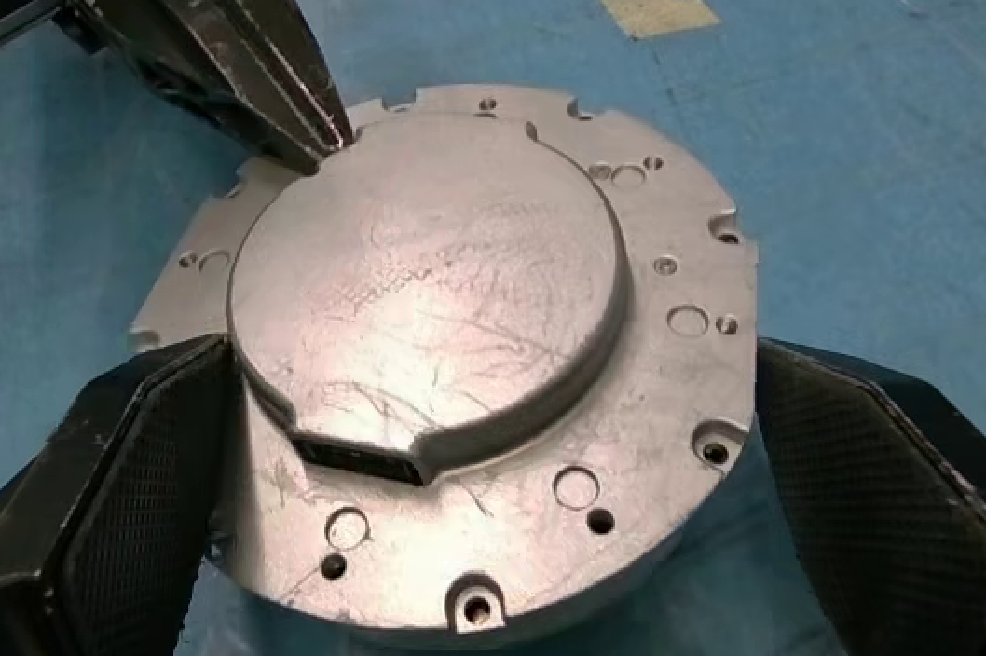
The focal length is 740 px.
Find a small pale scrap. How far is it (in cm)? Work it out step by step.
Location: (643, 12)
Edge pixels: (607, 8), (718, 22)
Apparent span = √((718 − 607)² + (22 − 8)²) = 112 px
Physical span ≈ 2.8 cm
Depth = focal length × physical span ÷ apparent span = 740 × 2.8 ÷ 112 = 18.5 cm
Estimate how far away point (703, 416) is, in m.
0.08
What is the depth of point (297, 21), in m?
0.12
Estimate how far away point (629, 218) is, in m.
0.10
